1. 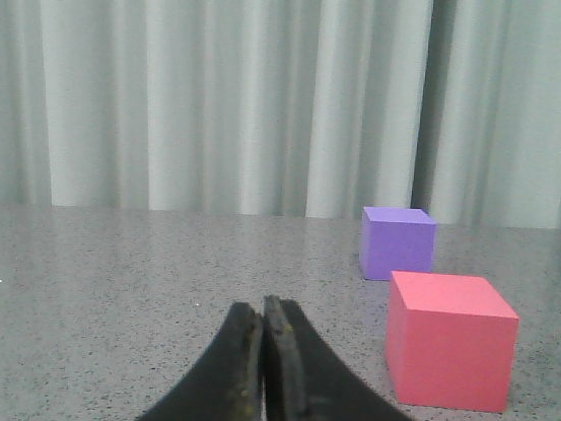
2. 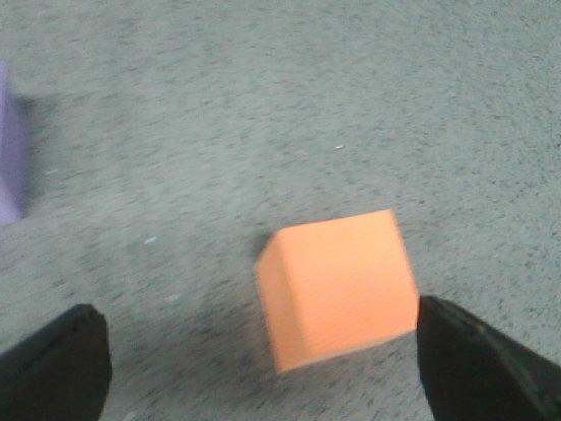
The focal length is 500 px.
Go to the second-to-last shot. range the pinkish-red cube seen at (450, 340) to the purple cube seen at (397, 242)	20.0 cm.
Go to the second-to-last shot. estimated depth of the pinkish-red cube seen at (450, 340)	28.0 cm.
